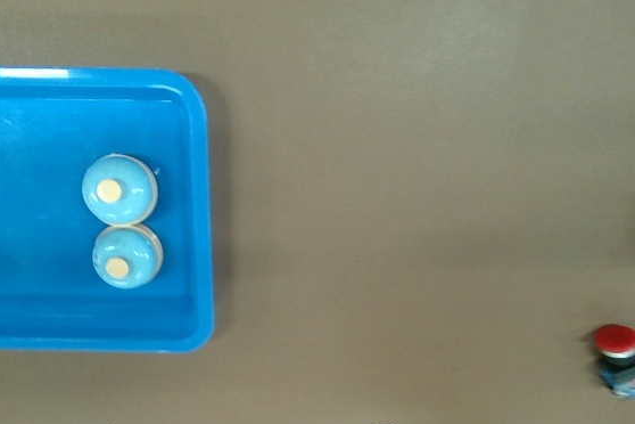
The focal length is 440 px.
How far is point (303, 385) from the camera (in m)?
0.501
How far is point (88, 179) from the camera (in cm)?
37.3
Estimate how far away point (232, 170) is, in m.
0.409
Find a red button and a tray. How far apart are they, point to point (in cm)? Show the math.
Red button: pixel (613, 339), depth ≈ 45.2 cm
Tray: pixel (9, 139), depth ≈ 39.9 cm
Difference across the image ≈ 62.4 cm
Depth difference = 45.2 - 39.9 = 5.3 cm
Straight-line distance = √(difference across the image² + depth difference²) = √(62.4² + 5.3²) = 62.6 cm
